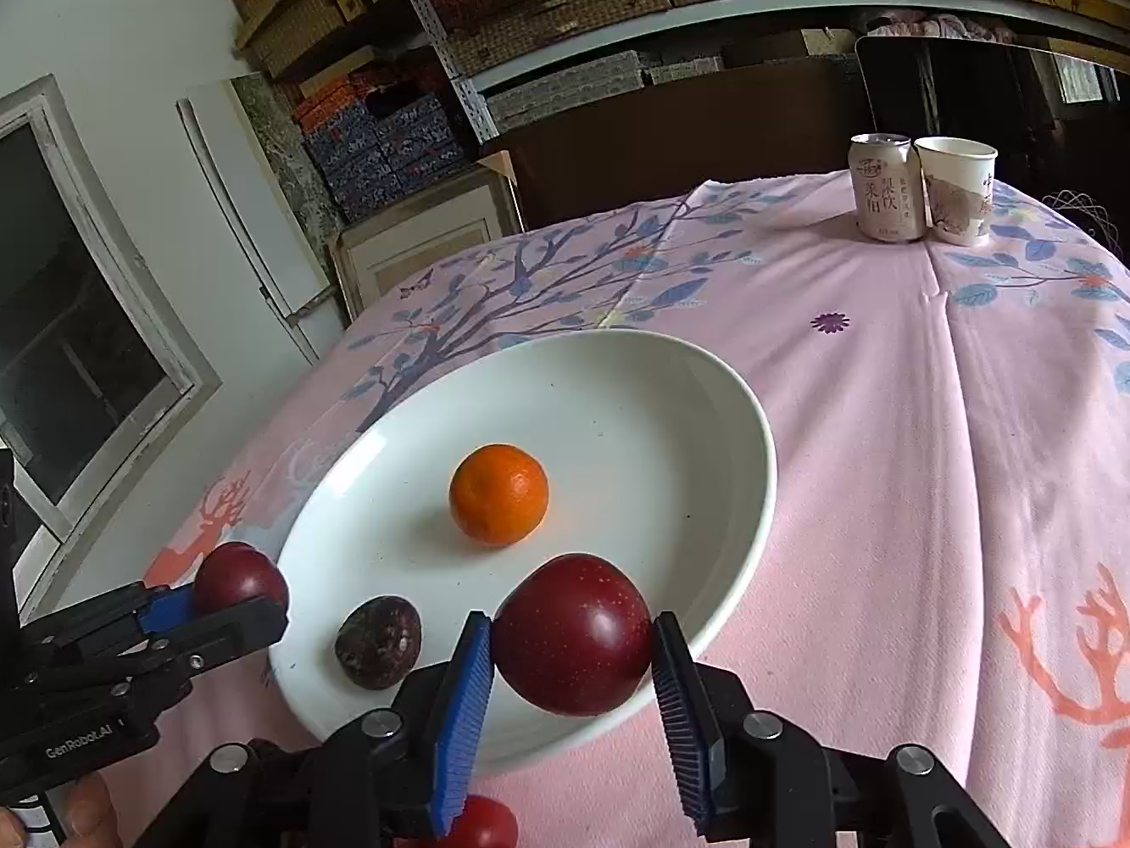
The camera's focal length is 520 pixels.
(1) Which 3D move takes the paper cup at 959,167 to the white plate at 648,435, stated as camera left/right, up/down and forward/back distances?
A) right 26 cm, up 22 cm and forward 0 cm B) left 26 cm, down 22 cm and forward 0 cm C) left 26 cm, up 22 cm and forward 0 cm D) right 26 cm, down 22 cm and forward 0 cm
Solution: B
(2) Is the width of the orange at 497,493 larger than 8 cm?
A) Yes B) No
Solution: B
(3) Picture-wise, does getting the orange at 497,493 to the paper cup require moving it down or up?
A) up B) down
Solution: A
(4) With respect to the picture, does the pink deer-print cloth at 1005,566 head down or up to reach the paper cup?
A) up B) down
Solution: A
